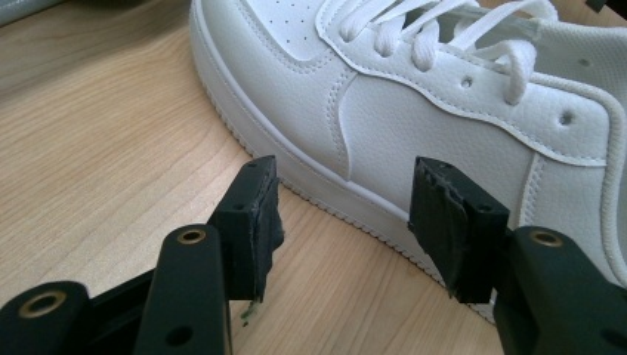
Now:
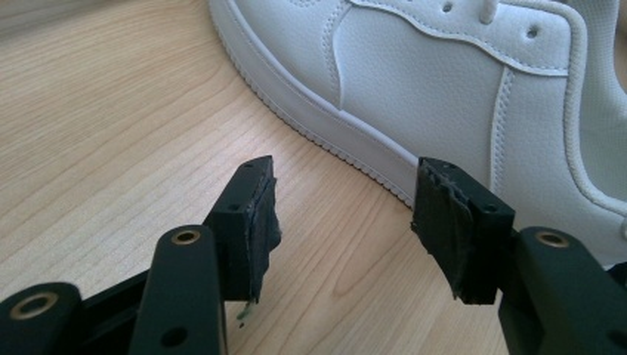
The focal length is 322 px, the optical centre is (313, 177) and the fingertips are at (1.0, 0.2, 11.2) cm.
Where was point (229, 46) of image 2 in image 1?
[220, 107]
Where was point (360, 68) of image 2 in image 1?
[369, 140]
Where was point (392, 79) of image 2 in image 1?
[405, 152]
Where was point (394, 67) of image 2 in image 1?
[407, 141]
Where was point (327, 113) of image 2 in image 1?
[333, 183]
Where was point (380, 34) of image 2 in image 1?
[391, 106]
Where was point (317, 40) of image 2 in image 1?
[320, 111]
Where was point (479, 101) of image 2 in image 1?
[506, 184]
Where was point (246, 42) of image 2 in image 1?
[238, 105]
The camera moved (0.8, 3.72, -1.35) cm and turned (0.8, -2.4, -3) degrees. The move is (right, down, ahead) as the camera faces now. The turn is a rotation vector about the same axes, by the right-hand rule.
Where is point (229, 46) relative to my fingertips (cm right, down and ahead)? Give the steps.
In image 1: (220, 107)
Lens distortion: small
Corrected for the turn = (220, 107) rotated by (-0.8, 2.4, 3) degrees = (238, 108)
Parallax in y = 108 - 46 = 62 px
Pixels from centre = 108 - 177 = -69 px
Depth = (focal length · move down - pixels from centre · move ahead) / parallax = (322 · 3.72 - (-69) · (-1.35)) / 62 = (1197.84 - 93.15) / 62 = 1104.69 / 62 = 17.8 cm
Right of the camera = (x - centre x) · depth / focal length = (229 - 313) · 17.8 / 322 = -4.6 cm
Down from the camera = (y - centre y) · depth / focal length = (46 - 177) · 17.8 / 322 = -7.2 cm
From the fingertips = (right, down, depth) - fingertips = (-4.6, -7.2, 17.8) - (1.0, 0.2, 11.2) = (-5.6, -7.4, 6.6) cm
Would the fingertips close on that exact spot? no
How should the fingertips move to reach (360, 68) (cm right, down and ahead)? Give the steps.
In image 1: (369, 140)
Lens distortion: small
Corrected for the turn = (369, 140) rotated by (-0.8, 2.4, 3) degrees = (385, 148)
Parallax in y = 148 - 68 = 80 px
Pixels from centre = 148 - 177 = -29 px
Depth = (focal length · move down - pixels from centre · move ahead) / parallax = (322 · 3.72 - (-29) · (-1.35)) / 80 = (1197.84 - 39.15) / 80 = 1158.69 / 80 = 14.5 cm
Right of the camera = (x - centre x) · depth / focal length = (360 - 313) · 14.5 / 322 = 2.1 cm
Down from the camera = (y - centre y) · depth / focal length = (68 - 177) · 14.5 / 322 = -4.9 cm
From the fingertips = (right, down, depth) - fingertips = (2.1, -4.9, 14.5) - (1.0, 0.2, 11.2) = (1.1, -5.1, 3.3) cm
Would the fingertips close on that exact spot? no
